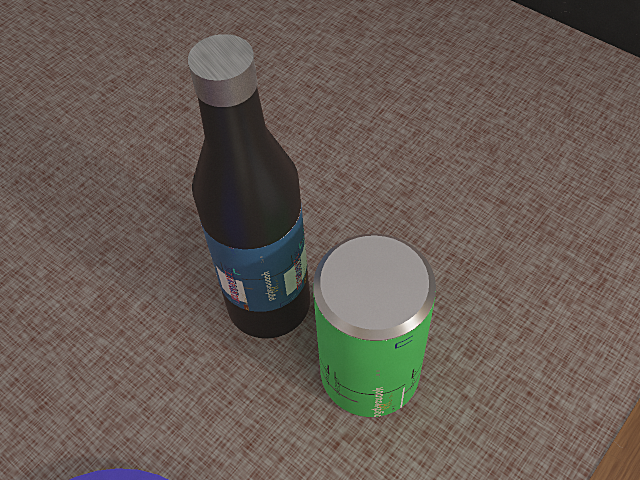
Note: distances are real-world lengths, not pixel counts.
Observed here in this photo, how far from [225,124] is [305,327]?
20.4 cm

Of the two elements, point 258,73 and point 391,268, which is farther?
point 258,73

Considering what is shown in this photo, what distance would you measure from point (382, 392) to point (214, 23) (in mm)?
411

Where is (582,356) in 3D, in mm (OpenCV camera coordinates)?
(177, 78, 497)

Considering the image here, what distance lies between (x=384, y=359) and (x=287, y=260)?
86 mm

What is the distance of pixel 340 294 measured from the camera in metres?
0.391

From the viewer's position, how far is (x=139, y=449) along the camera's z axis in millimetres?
473

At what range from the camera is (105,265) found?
0.551 meters

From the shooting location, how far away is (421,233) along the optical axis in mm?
556

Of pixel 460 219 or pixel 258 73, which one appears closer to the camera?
pixel 460 219

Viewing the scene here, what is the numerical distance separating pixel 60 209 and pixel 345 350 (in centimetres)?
29.5

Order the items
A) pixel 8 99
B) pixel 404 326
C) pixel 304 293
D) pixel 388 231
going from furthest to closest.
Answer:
pixel 8 99, pixel 388 231, pixel 304 293, pixel 404 326

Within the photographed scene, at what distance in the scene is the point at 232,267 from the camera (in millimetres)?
438

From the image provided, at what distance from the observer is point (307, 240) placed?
1.826 ft

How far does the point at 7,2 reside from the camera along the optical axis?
72.2 cm

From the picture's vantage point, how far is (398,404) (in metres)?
0.469

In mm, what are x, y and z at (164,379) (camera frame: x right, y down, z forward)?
(-105, 94, 499)
